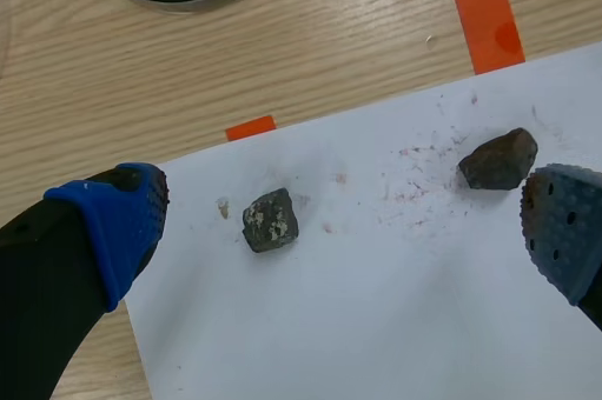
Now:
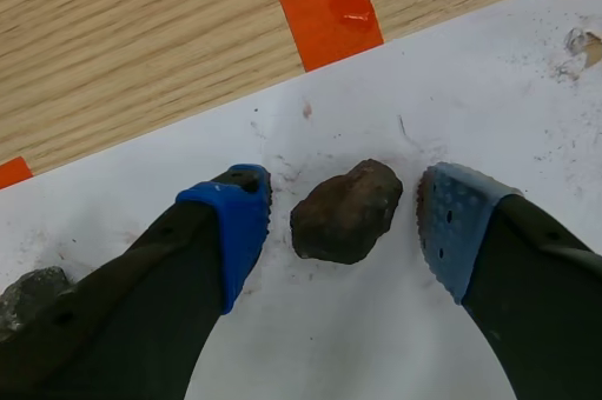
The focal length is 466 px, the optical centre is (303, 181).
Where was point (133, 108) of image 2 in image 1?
[358, 88]
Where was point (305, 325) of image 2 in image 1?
[458, 249]
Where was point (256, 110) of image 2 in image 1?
[441, 96]
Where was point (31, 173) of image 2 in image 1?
[275, 126]
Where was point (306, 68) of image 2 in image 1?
[476, 73]
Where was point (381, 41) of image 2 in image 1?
[523, 60]
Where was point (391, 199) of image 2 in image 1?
[534, 151]
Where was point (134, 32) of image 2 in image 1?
[368, 41]
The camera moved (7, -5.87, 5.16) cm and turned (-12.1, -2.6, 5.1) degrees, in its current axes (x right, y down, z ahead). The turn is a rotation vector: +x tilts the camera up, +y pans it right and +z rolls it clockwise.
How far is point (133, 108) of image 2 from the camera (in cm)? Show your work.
Same point in image 1: (358, 88)
Lens distortion: small
Corrected for the turn = (358, 88) rotated by (12.1, 2.6, -5.1) degrees = (370, -27)
Disparity in x = 370 − 133 = 237 px
Pixels from centre = 370 − 303 = 67 px
Depth = (focal length × move right − pixels from centre × move ahead) ÷ disparity = (466 × 7 − 67 × 5.16) ÷ 237 = (3262 − 345.72) ÷ 237 = 2916.28 ÷ 237 = 12.3 cm
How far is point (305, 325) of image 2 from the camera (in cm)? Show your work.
Same point in image 1: (458, 249)
Lens distortion: small
Corrected for the turn = (458, 249) rotated by (12.1, 2.6, -5.1) degrees = (482, 135)
Disparity in y = 135 − 325 = -190 px
Pixels from centre = 135 − 181 = -46 px
Depth = (focal length × move down − pixels from centre × move ahead) ÷ disparity = (466 × (-5.87) − (-46) × 5.16) ÷ (-190) = (-2735.42 − (-237.36)) ÷ (-190) = -2498.06 ÷ (-190) = 13.1 cm
